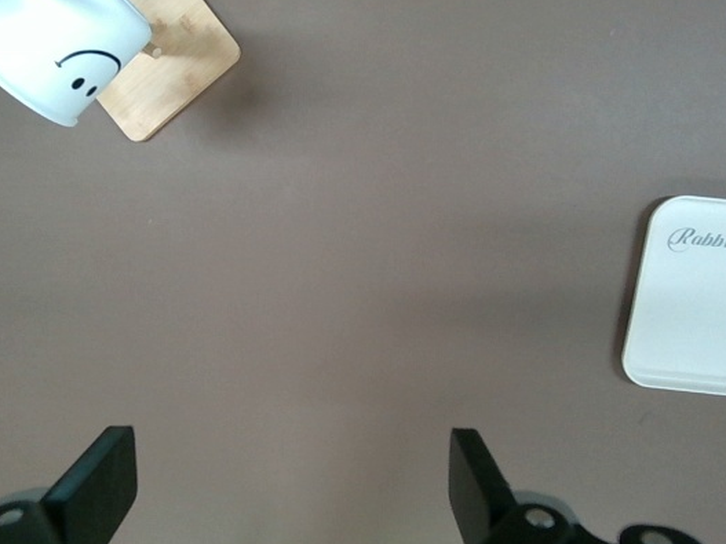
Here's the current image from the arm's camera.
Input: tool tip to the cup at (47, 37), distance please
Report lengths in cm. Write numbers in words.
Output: twenty-eight centimetres
